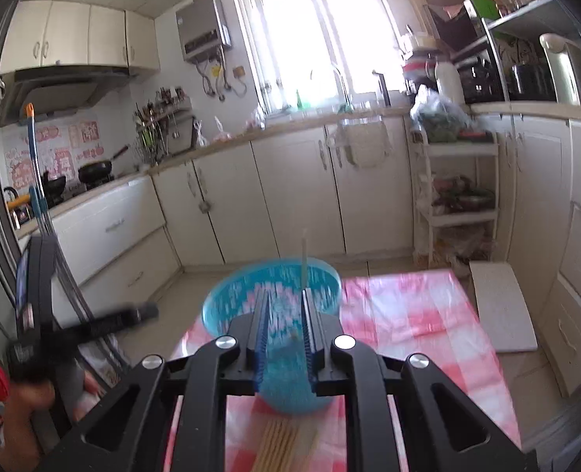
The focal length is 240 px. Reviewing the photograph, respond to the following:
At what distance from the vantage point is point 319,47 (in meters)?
1.337

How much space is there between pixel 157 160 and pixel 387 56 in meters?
1.964

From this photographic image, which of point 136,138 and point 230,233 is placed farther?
point 136,138

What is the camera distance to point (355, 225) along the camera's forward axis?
1.211 m

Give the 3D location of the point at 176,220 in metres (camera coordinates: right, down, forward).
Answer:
(-0.728, -0.099, 1.424)

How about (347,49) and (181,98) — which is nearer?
(347,49)

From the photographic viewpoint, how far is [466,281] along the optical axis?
88.1cm

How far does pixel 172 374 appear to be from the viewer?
0.217 ft

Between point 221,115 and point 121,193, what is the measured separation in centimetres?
95.4

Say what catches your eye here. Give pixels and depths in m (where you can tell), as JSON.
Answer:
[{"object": "basket", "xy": [223, 305], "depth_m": 0.256}, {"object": "pale board", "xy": [505, 309]}, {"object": "white shelf rack", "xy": [458, 179], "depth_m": 0.884}, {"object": "chopstick", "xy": [304, 254]}, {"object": "loose chopsticks", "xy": [278, 450]}]

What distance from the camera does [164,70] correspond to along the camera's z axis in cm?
149.1

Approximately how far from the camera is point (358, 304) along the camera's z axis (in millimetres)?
407

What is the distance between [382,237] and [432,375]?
1228 millimetres

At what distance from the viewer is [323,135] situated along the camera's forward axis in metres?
1.058

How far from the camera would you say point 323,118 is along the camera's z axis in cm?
102.1

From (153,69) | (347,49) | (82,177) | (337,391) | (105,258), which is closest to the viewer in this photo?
(337,391)

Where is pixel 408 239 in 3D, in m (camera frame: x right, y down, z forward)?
(0.629, 0.020, 1.177)

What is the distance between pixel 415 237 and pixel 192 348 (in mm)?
1048
